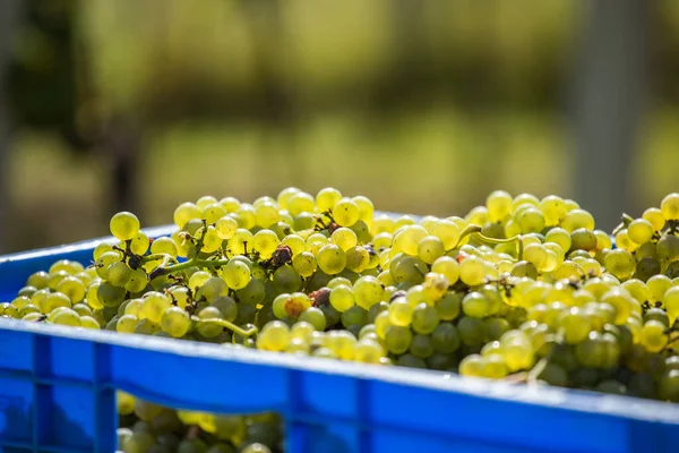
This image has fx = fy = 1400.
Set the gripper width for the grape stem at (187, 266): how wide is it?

~0.3 centimetres

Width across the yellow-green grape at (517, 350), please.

~1.5 centimetres

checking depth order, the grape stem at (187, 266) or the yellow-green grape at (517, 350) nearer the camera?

The yellow-green grape

